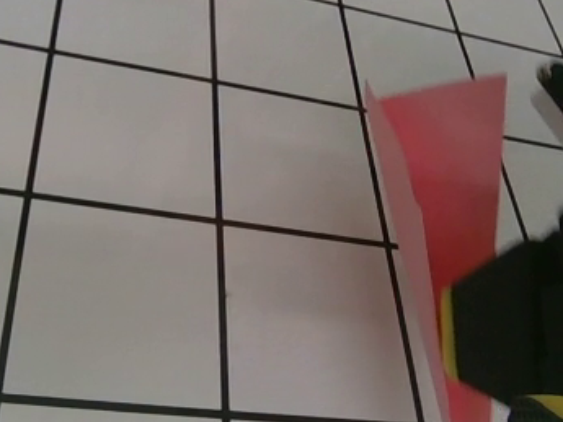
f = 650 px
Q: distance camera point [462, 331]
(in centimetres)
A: Its depth is about 24.9 centimetres.
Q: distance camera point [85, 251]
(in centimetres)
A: Its depth is about 30.3 centimetres.
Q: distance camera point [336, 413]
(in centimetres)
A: Its depth is about 31.3 centimetres.
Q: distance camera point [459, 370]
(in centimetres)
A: Its depth is about 24.9 centimetres.
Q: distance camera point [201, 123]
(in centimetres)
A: Its depth is about 37.2 centimetres.
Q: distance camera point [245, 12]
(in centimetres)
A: Its depth is about 43.9 centimetres.
